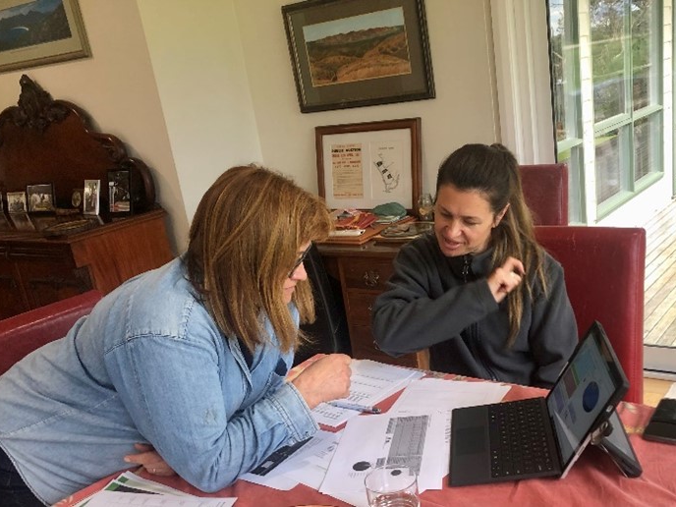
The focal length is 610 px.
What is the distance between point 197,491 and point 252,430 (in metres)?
0.14

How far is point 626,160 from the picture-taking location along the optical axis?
298cm

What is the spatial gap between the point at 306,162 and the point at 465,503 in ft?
7.60

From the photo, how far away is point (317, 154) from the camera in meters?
2.92

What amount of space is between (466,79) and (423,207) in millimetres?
554

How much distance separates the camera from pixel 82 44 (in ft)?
9.19

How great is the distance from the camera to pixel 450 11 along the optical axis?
2.40 meters

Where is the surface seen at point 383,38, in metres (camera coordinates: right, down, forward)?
(0.19, -0.91, 2.58)

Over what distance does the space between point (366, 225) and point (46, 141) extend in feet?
5.80

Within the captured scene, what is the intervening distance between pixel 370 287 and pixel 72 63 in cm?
180

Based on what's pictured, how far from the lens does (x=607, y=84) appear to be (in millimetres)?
2694

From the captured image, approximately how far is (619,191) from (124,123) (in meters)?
2.41

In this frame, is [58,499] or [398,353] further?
[398,353]

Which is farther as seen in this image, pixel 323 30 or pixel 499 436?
pixel 323 30

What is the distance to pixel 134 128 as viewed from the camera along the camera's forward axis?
2819 millimetres

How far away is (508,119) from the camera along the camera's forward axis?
94.2 inches

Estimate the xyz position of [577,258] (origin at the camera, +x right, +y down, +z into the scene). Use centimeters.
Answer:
(56, 1, 142)

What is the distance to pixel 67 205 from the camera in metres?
3.19

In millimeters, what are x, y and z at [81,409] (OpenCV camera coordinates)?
(-470, 285, 1112)

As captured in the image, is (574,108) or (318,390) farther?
(574,108)

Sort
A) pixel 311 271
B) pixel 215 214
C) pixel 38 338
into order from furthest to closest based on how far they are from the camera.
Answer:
pixel 311 271
pixel 38 338
pixel 215 214

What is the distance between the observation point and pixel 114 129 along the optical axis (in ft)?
9.51

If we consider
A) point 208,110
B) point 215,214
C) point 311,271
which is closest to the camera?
point 215,214
